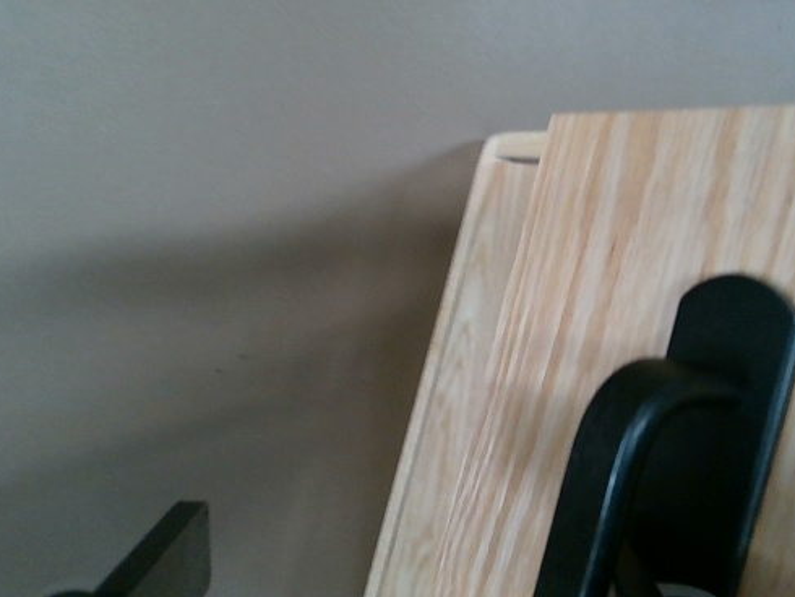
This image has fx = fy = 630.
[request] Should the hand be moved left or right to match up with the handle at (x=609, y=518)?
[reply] right
